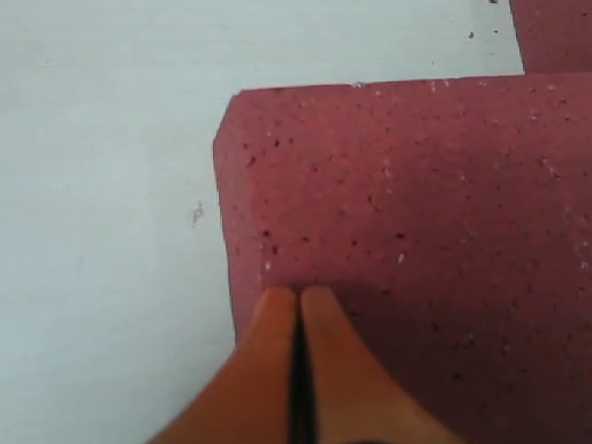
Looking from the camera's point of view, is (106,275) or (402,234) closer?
(402,234)

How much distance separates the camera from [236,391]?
80 millimetres

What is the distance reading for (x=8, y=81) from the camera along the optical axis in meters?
0.167

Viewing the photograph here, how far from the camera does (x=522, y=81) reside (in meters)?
0.155

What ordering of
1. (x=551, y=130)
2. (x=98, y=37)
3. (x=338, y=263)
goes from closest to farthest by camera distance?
1. (x=338, y=263)
2. (x=551, y=130)
3. (x=98, y=37)

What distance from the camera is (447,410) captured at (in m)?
0.129

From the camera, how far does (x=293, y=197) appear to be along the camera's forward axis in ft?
0.433

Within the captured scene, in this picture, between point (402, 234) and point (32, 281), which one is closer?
point (402, 234)

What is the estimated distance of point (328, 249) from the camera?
0.429 feet

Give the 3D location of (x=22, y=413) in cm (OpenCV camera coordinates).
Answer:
(-7.2, 5.0, 15.5)

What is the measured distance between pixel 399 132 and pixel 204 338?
8.3 cm

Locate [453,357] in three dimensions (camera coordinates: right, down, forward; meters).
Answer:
(0.036, 0.030, 0.132)

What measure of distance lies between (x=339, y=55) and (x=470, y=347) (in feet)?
0.370

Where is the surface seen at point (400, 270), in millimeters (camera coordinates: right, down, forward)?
(24, 11, 133)

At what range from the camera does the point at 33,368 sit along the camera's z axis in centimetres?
15.7

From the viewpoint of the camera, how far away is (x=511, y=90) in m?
0.153

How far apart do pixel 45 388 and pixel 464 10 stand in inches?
7.62

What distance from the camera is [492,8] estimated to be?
0.221 meters

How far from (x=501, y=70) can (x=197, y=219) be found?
130 mm

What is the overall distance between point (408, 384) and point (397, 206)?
0.132 ft

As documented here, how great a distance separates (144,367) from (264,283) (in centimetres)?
6.0

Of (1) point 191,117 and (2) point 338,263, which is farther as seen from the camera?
(1) point 191,117

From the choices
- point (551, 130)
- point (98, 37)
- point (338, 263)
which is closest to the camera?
point (338, 263)
